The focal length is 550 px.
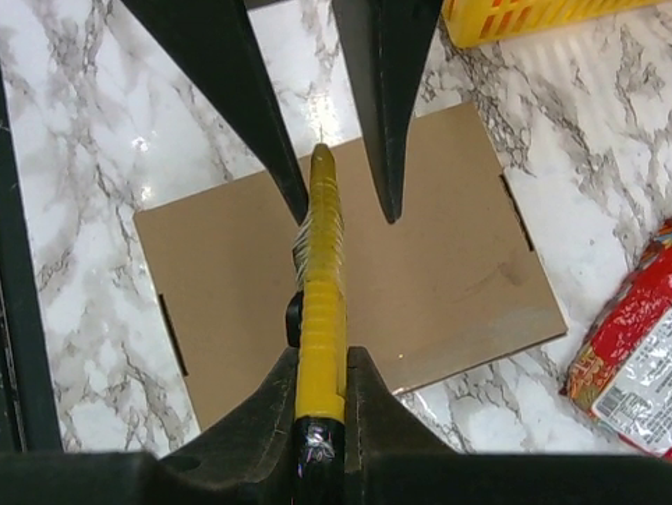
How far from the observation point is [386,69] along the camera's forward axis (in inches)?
5.74

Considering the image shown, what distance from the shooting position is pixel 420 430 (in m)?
0.088

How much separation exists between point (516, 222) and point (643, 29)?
9.74 inches

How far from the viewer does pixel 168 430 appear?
425 mm

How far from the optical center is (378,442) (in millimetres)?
82

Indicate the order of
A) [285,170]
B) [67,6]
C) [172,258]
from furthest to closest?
[67,6] → [172,258] → [285,170]

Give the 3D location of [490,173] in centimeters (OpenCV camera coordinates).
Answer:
(11.1, -5.7, 39.6)

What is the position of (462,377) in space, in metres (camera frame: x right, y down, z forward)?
(0.101, 0.099, 0.429)

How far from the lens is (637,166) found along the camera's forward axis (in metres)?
0.461

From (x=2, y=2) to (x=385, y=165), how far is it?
48.9 cm

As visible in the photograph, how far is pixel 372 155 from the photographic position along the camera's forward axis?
0.603ft

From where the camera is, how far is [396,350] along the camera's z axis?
0.371 meters

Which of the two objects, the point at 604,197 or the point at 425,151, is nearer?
the point at 425,151

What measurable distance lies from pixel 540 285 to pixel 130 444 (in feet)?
1.093

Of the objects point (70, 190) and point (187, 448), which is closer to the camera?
point (187, 448)

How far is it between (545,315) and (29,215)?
0.416 metres

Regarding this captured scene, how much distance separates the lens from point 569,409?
0.423 m

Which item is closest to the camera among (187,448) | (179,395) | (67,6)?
(187,448)

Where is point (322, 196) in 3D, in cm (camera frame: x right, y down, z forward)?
(-0.4, -1.6, 15.6)

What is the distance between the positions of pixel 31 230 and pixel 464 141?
356mm

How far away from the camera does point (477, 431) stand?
0.421 m

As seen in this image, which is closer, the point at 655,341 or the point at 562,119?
the point at 655,341

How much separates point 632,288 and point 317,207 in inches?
14.34
